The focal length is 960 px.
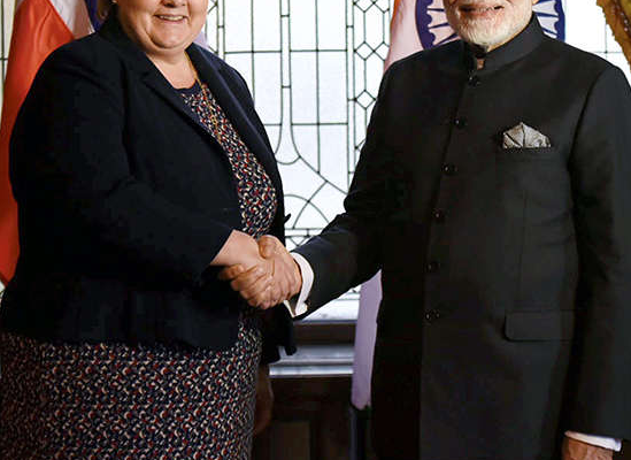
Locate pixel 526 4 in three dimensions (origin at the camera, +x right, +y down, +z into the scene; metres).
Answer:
(0.41, -0.44, 1.85)

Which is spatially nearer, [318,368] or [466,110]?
[466,110]

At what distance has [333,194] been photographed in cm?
298

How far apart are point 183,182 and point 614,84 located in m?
0.83

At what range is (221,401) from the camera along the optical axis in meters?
1.87

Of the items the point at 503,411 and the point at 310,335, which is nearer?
the point at 503,411

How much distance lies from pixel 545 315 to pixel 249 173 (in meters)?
0.64

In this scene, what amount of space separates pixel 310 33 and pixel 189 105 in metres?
1.13

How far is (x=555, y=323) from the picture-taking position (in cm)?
180

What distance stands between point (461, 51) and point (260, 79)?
3.56 ft

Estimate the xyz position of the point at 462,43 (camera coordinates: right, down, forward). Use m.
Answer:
(0.30, -0.39, 1.97)

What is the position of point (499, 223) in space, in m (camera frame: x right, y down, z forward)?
(0.34, -0.01, 1.79)

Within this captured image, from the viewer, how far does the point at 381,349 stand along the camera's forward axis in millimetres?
1903

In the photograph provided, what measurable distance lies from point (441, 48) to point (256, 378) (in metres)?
0.80

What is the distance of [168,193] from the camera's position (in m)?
1.80

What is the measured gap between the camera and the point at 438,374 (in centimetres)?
182

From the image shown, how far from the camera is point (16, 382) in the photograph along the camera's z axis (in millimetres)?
1858

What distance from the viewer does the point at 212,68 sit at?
2.02m

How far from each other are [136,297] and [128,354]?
0.11 metres

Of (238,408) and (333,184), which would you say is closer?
(238,408)

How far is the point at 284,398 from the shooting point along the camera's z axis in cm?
276
